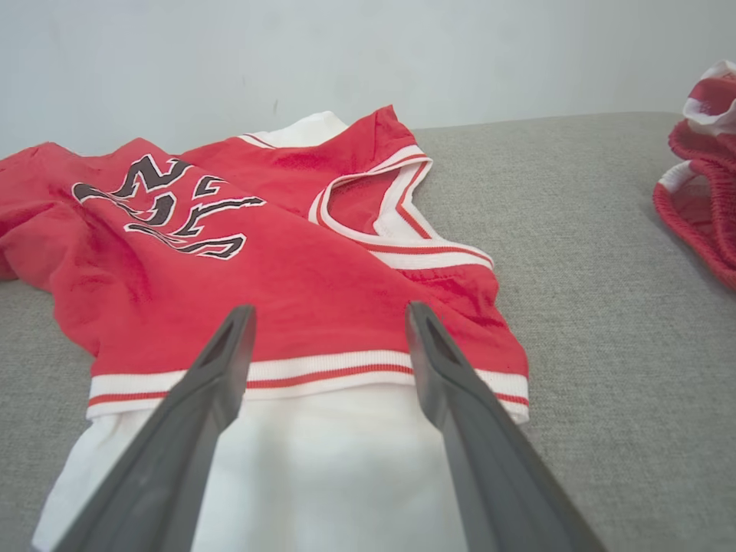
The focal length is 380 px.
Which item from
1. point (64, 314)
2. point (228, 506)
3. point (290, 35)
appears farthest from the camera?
point (290, 35)

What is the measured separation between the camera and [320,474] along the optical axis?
123mm

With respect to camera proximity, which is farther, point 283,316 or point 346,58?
point 346,58

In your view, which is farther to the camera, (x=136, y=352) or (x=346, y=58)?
(x=346, y=58)

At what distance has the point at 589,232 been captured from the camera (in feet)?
0.694

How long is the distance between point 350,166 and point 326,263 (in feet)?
0.414

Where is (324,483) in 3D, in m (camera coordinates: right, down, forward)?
(-0.014, 0.070, 0.121)

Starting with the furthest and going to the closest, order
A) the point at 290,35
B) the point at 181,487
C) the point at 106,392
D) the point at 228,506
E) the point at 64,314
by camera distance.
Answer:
the point at 290,35 → the point at 64,314 → the point at 106,392 → the point at 228,506 → the point at 181,487

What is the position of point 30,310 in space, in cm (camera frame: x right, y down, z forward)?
(-18.7, 1.8, 19.2)

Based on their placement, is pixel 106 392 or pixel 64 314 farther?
pixel 64 314

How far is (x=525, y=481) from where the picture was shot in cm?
6.0

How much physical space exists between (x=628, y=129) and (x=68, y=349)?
439 mm

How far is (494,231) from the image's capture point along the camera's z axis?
21.6 centimetres

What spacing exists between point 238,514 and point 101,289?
13.0 cm

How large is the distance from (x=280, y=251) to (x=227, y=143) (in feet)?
0.628

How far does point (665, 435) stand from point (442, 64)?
0.500m

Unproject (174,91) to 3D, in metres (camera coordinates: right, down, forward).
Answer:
(-0.269, -0.257, 0.520)

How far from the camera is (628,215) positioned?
0.731 ft

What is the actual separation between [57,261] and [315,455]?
0.565 feet

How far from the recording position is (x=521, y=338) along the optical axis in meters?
0.160

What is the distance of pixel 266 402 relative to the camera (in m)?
0.140

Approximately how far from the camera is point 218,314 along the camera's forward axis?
0.545 ft

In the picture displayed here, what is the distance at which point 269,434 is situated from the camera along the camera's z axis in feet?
0.437
